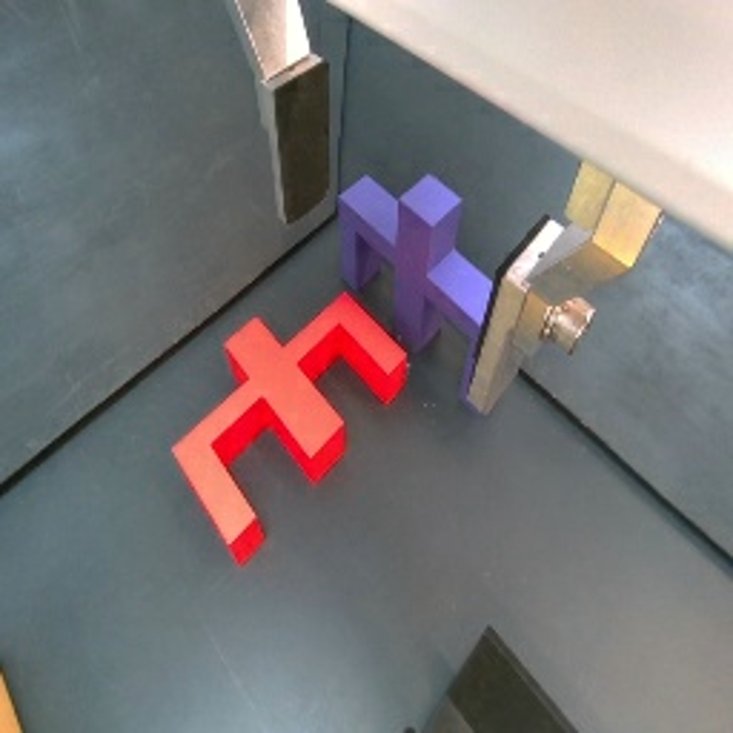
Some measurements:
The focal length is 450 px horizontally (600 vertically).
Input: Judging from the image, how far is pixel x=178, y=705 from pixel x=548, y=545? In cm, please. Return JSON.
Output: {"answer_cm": 24}
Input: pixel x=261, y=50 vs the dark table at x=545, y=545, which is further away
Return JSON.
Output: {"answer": "dark table at x=545, y=545"}
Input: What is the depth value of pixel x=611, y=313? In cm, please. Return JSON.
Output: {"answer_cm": 32}
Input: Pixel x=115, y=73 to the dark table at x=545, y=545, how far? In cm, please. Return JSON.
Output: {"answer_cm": 40}
